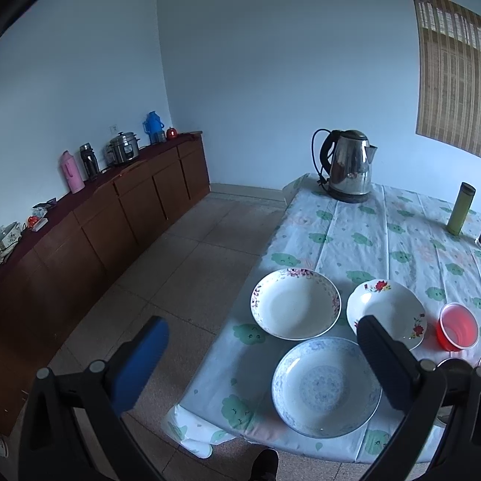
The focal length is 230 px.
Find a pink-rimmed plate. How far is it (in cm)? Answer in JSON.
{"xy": [296, 304], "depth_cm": 44.7}
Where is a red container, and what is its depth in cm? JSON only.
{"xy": [450, 328], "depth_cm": 34.9}
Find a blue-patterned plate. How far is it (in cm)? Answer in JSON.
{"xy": [326, 389], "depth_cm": 30.8}
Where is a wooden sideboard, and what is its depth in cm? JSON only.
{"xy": [100, 224], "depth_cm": 140.0}
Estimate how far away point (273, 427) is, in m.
0.271
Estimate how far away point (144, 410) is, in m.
0.912
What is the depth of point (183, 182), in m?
2.177
